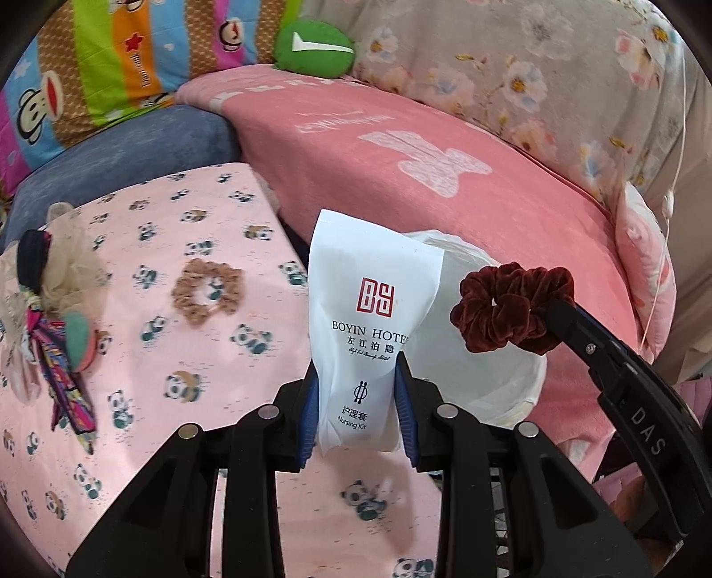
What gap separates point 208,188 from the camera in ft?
1.163

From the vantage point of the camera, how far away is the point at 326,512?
0.151 metres

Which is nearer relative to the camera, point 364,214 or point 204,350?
point 204,350

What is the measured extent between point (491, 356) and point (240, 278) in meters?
0.353

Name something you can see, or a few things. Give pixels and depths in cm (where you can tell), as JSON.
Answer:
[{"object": "pink panda-print cloth", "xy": [133, 356], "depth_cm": 18.4}, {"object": "floral quilt", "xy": [534, 66]}, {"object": "pink blanket", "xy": [422, 178], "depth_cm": 39.7}, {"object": "green cushion", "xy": [313, 46]}, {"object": "bin", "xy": [480, 368], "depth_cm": 37.9}, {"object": "tan scrunchie", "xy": [207, 293], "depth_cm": 24.6}]

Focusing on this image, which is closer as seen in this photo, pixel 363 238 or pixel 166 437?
pixel 363 238

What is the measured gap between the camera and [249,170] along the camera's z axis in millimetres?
409

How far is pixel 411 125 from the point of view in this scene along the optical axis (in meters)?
0.595

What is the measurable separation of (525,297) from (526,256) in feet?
0.867

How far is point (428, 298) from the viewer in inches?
4.95

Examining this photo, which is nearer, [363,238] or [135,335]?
[363,238]

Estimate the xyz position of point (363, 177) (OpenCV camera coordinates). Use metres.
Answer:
(0.011, -0.174, 0.403)

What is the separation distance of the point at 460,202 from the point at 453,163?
155 millimetres

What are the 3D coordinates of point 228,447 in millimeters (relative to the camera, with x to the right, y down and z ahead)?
(-38, 47, 65)

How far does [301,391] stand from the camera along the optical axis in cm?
9.0

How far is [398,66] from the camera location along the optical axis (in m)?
0.805

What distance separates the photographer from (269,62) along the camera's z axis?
839mm

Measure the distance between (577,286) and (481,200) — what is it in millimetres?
220
